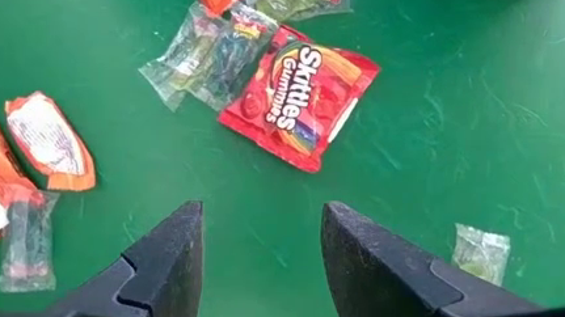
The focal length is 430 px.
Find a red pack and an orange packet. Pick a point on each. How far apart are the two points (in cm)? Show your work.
Red pack: at (289, 114), depth ≈ 28.5 cm
Orange packet: at (53, 147), depth ≈ 29.3 cm
Offset across the image ≈ 16.2 cm
Depth offset = 29.3 - 28.5 = 0.8 cm
Total distance = √(offset across the image² + depth offset²) = √(16.2² + 0.8²) = 16.2 cm
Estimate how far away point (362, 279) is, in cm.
8.1
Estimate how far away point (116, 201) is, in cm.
30.0
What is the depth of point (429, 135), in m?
0.298
